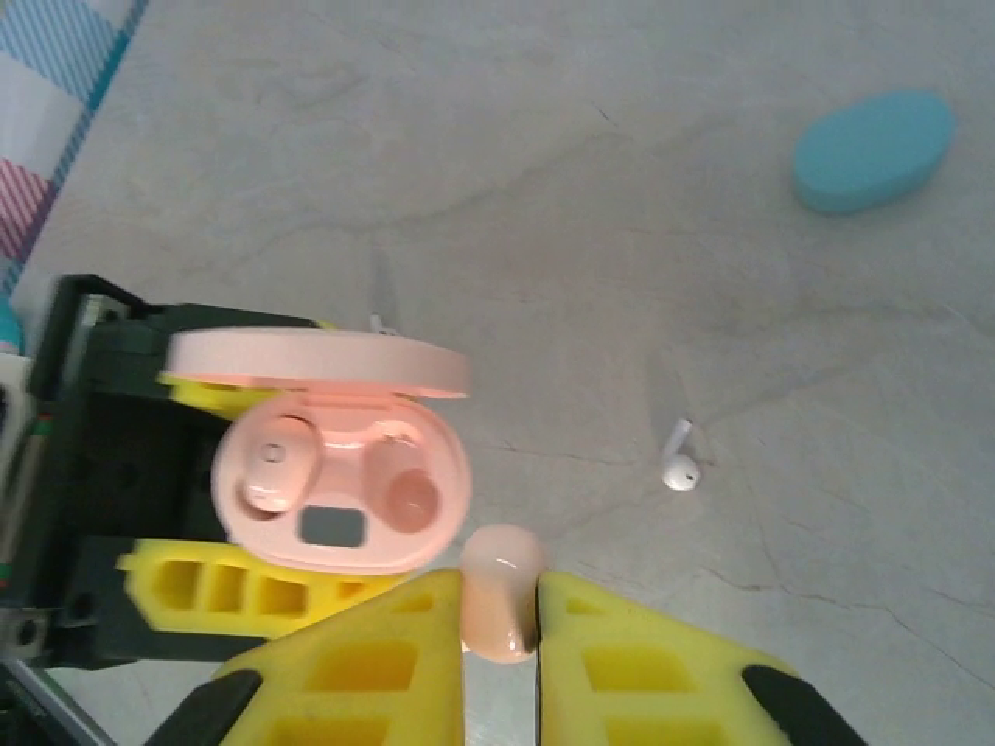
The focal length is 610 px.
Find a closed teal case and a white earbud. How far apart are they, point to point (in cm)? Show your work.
Closed teal case: pixel (874, 151), depth ~ 25.3 cm
White earbud: pixel (680, 462), depth ~ 26.8 cm
Gap across the image ~ 15.3 cm
Depth gap = 26.8 - 25.3 = 1.5 cm
Total distance = sqrt(gap across the image**2 + depth gap**2) = sqrt(15.3**2 + 1.5**2) = 15.4 cm
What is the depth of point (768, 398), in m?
0.268
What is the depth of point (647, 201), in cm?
31.7
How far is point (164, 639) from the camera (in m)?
0.133
